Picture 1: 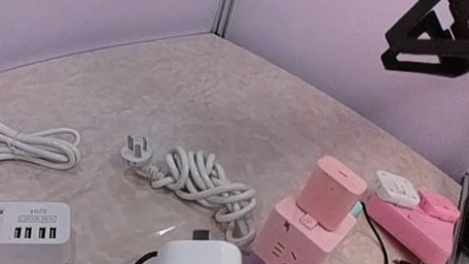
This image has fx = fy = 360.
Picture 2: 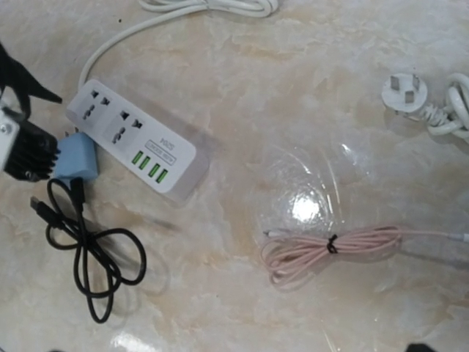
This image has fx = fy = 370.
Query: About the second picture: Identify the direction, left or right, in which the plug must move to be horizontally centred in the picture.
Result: left
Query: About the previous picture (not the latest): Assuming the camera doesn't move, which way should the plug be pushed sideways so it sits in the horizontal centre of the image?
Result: right
